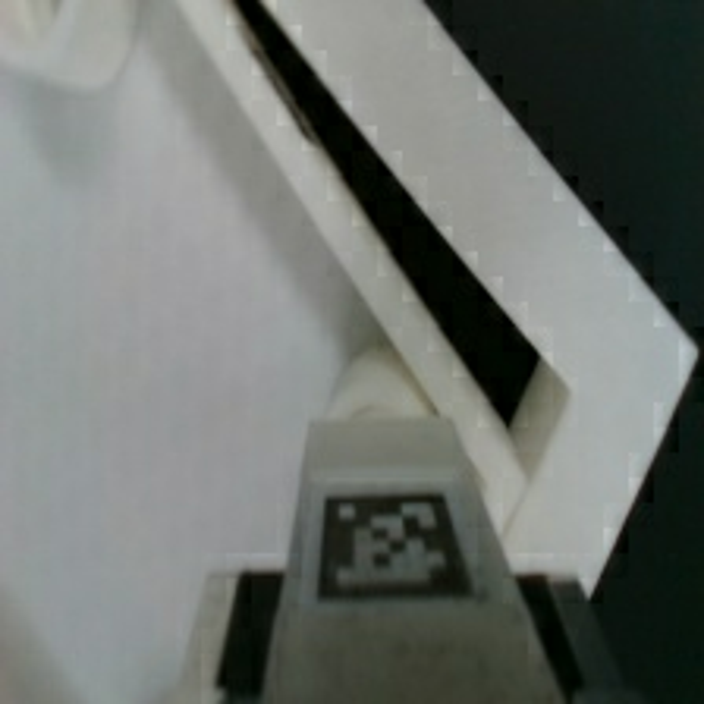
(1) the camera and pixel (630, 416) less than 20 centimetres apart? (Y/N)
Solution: Y
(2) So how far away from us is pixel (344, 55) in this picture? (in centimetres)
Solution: 11
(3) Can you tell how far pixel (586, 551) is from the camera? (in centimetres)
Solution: 12
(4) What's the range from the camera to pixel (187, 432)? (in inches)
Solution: 6
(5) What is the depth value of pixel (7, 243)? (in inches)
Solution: 6
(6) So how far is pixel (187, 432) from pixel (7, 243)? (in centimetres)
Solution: 7
